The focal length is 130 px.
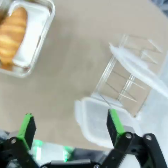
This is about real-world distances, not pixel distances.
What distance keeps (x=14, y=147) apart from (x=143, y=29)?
0.435 meters

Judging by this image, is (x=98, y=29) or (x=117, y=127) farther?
(x=98, y=29)

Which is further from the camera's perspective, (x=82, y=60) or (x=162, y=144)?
(x=162, y=144)

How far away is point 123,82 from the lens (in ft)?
1.293

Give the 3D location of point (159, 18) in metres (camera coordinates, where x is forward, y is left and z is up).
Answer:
(0.358, -0.275, 0.235)

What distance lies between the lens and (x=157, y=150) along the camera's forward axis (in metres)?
0.074

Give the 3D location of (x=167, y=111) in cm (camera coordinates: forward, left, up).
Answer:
(118.1, -92.9, -30.1)

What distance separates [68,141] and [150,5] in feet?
1.830

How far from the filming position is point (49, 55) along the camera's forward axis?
31.3 cm

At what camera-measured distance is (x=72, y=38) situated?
1.030ft

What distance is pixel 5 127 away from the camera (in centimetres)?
34.1

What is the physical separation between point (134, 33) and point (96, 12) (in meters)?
0.138

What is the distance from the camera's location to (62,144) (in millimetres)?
419

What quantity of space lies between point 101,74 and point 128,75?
94 millimetres

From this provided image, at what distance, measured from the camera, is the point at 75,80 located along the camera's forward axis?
353 millimetres

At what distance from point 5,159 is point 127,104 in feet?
1.367

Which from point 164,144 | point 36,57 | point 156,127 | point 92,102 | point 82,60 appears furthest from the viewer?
point 156,127

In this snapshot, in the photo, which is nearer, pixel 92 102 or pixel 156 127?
pixel 92 102

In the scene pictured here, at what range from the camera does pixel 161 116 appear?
1.229m

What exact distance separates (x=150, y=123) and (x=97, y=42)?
140.6 centimetres

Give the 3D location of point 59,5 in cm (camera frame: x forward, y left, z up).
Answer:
(27.7, 5.9, 20.2)

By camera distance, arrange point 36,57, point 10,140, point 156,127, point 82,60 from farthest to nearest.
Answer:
point 156,127 → point 82,60 → point 36,57 → point 10,140

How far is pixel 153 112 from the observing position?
1.379 metres
